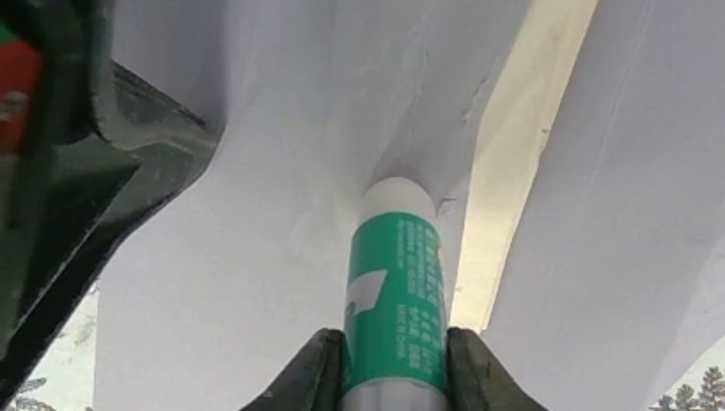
please estimate depth for the spot at [201, 190]
In centimeters, please. No need to be exact. -> approximately 18 cm
please estimate depth for the spot at [293, 62]
In centimeters, please. No need to be exact. -> approximately 17 cm
please estimate depth for the spot at [477, 124]
In centimeters, please. No need to be exact. -> approximately 17 cm
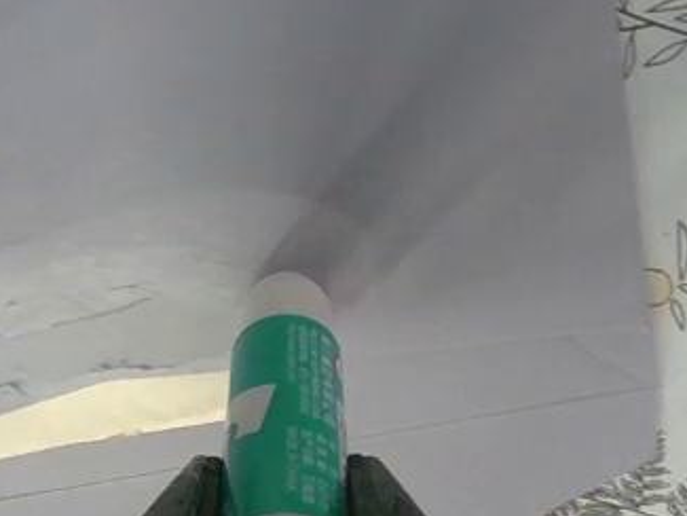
please estimate depth for the spot at [49, 136]
In centimeters, please. No need to be exact. -> approximately 17 cm
please estimate depth for the spot at [525, 178]
In centimeters, please. No need to be exact. -> approximately 17 cm
please estimate depth for the spot at [161, 438]
In centimeters, please. No need to be exact. -> approximately 20 cm
